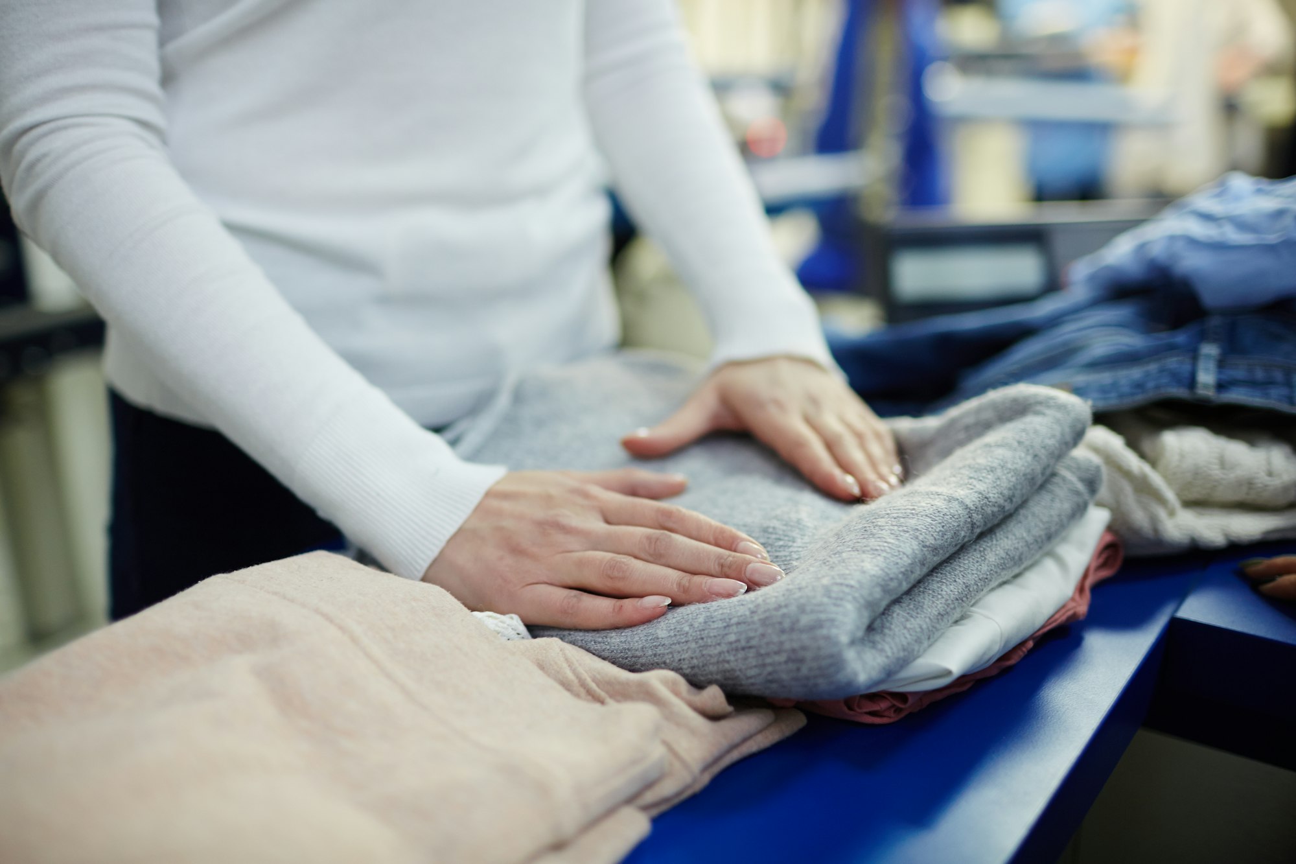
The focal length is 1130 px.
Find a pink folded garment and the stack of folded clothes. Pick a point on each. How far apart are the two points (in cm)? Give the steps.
Pink folded garment: pixel (921, 699), depth ≈ 59.1 cm
Stack of folded clothes: pixel (832, 546), depth ≈ 59.6 cm
Gap across the image ≈ 9.2 cm
Depth gap = 59.6 - 59.1 = 0.5 cm
Total distance = √(gap across the image² + depth gap²) = √(9.2² + 0.5²) = 9.2 cm
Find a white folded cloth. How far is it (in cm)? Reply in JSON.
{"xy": [1006, 611], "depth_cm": 61.2}
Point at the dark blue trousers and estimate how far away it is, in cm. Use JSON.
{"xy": [192, 509], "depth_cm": 84.1}
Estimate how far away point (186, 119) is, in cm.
74.7
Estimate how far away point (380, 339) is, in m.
0.808
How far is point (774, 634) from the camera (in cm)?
53.3
